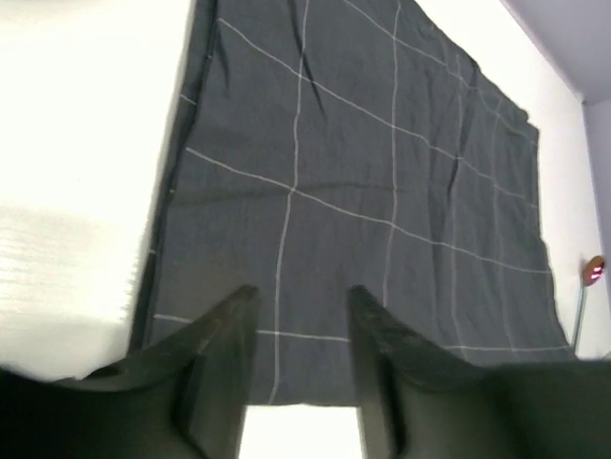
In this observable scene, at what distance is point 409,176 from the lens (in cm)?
35.9

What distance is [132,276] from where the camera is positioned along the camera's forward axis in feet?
0.649

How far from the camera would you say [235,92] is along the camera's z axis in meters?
0.254

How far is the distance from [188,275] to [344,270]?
0.370 ft

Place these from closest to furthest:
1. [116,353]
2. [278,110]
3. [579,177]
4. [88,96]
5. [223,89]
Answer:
[116,353]
[88,96]
[223,89]
[278,110]
[579,177]

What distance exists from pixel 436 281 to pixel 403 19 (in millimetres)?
252

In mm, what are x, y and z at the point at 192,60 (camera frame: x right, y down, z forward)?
(-64, -95, 242)

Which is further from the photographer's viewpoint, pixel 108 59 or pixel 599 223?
pixel 599 223

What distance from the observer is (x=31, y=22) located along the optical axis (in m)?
0.192

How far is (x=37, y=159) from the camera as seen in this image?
0.182 metres

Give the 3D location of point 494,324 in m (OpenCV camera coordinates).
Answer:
(0.188, 0.094, 0.407)

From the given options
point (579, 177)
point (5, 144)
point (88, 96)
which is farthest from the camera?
point (579, 177)

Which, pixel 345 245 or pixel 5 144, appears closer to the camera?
pixel 5 144

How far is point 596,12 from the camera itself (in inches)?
25.52

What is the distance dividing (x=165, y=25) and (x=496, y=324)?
38.1 centimetres

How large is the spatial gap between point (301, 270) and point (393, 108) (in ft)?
0.594

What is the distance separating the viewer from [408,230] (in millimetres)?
343

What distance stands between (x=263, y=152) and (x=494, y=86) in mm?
396

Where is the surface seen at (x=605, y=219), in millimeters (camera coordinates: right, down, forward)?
(574, -19, 783)

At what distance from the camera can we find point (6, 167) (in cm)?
17.4

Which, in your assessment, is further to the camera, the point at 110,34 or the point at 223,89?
the point at 223,89

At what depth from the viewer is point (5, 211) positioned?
0.560 ft

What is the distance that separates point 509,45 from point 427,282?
0.454 m
